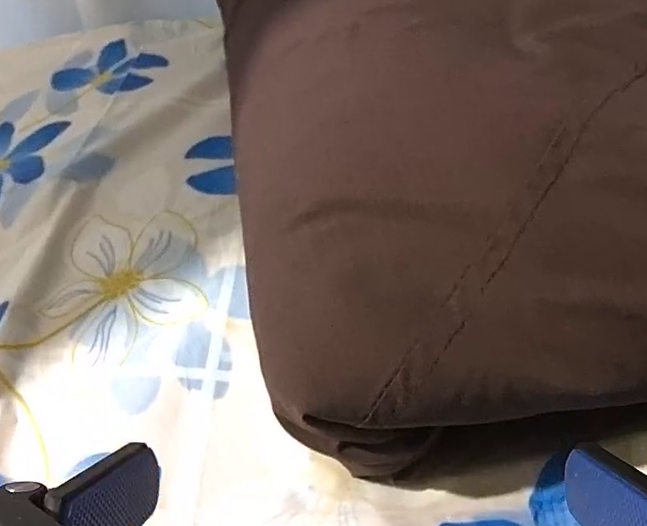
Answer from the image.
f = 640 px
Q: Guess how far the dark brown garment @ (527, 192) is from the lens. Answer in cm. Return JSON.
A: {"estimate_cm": 20.7}
